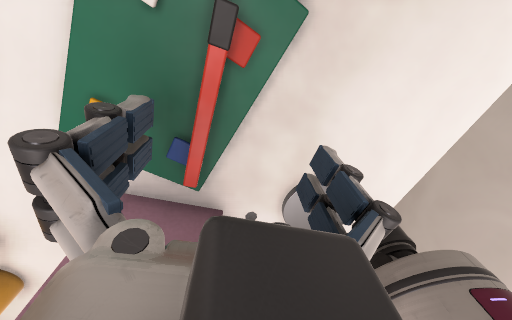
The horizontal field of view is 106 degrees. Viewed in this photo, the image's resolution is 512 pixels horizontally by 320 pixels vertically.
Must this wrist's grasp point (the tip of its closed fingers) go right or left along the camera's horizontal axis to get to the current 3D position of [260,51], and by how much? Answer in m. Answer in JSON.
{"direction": "right", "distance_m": 0.019}

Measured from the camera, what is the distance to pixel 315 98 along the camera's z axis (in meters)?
0.186

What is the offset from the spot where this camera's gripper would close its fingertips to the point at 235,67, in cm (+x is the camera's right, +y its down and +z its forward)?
(-0.2, -6.8, 0.8)

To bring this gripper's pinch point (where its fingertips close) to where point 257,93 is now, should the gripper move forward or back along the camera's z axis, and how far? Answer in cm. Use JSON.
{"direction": "forward", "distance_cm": 2.0}

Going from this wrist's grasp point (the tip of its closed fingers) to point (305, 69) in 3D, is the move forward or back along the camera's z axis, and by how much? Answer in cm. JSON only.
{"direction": "forward", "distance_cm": 2.3}

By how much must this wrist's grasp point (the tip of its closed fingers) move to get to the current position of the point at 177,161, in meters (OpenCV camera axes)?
(-0.064, 0.008, 0.045)

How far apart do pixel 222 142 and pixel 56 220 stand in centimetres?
13.1

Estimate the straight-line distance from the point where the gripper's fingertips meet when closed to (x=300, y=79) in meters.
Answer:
0.091

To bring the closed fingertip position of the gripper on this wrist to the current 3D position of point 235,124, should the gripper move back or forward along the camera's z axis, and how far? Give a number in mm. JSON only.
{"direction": "forward", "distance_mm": 34}

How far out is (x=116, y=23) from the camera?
0.448 feet

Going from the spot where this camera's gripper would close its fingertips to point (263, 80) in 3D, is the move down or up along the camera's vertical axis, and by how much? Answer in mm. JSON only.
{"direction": "up", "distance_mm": 61}

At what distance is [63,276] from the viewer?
37 millimetres

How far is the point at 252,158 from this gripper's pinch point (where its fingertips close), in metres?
0.071

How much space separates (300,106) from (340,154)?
79 mm

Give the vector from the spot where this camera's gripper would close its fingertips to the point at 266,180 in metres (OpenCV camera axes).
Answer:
(0.028, 0.032, 0.088)

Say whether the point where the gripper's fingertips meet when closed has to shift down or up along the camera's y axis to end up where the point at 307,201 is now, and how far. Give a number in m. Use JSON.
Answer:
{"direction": "down", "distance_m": 0.039}

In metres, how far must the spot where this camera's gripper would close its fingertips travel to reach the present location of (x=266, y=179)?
0.097

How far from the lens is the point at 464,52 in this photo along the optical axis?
173mm

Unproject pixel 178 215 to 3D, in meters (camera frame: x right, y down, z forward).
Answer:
(-0.093, 0.066, 0.230)

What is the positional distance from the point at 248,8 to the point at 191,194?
0.652ft
